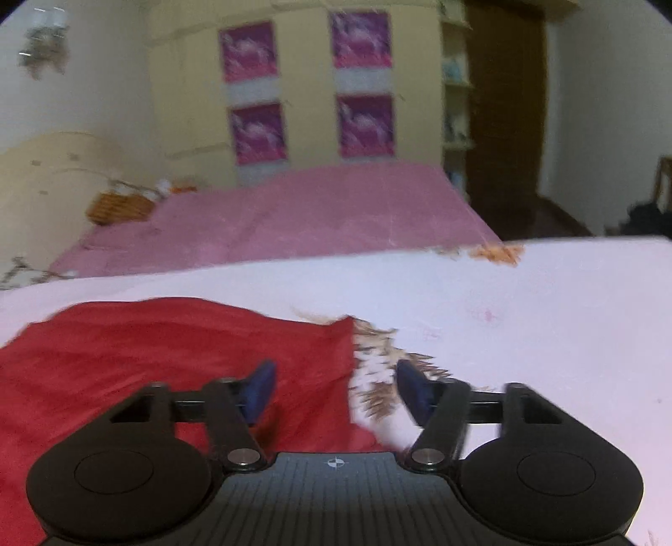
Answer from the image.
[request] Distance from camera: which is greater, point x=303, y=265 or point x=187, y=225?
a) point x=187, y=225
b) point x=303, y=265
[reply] a
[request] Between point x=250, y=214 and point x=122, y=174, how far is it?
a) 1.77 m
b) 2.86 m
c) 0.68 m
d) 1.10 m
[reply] d
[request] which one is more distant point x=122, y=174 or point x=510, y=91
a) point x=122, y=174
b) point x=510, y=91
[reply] b
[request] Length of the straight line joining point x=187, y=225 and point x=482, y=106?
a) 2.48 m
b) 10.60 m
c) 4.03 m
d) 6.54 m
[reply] a
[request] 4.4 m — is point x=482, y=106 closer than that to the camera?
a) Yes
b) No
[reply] a
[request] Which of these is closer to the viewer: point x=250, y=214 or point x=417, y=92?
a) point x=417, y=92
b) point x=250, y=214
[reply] b
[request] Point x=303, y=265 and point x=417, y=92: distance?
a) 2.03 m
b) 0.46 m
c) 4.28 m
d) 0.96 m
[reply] a
